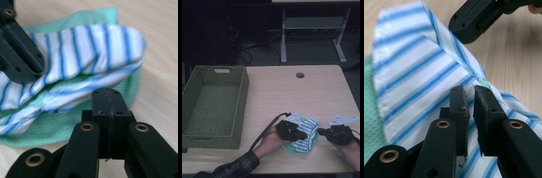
Which would the camera see as farther away: the spot at pixel (533, 111) or the spot at pixel (540, 69)?
the spot at pixel (540, 69)
What depth does the camera see the spot at pixel (508, 122) at?
0.069 meters
Assess if the spot at pixel (431, 65) is at a larger distance from the camera than the spot at pixel (528, 27).
no
Please tell me the depth of the spot at pixel (429, 84) as seen from the camera.
0.089 meters
